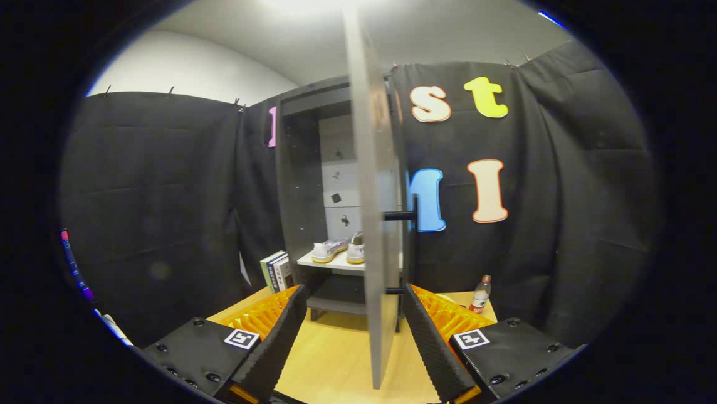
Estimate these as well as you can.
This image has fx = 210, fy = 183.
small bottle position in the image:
x=481, y=294
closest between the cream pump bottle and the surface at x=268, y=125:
No cream pump bottle in this image
